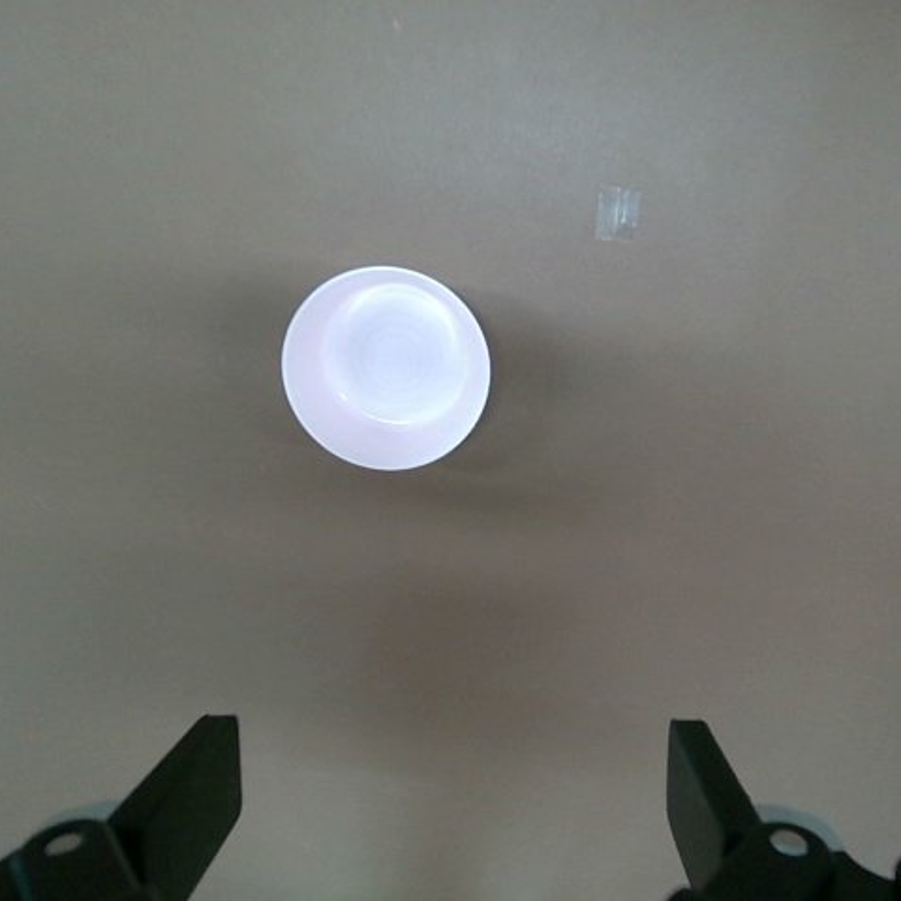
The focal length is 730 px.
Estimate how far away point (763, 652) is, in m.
0.54
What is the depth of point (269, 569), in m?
0.51
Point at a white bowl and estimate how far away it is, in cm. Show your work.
Location: (387, 351)
Endpoints: (282, 368), (488, 368)
Size in pixels = 488 - 282 = 206 px
True size ~ 12.7 cm
Distance = focal length * true size / size in pixels = 730 * 12.7 / 206 = 45.0 cm
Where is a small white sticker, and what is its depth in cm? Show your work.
Location: (616, 201)
Endpoints: (616, 238), (620, 188)
Size in pixels = sqrt((620 - 616)**2 + (238 - 188)**2) = 50 px
True size ~ 2.9 cm
Distance = focal length * true size / size in pixels = 730 * 2.9 / 50 = 42.3 cm
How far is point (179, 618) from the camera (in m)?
0.52
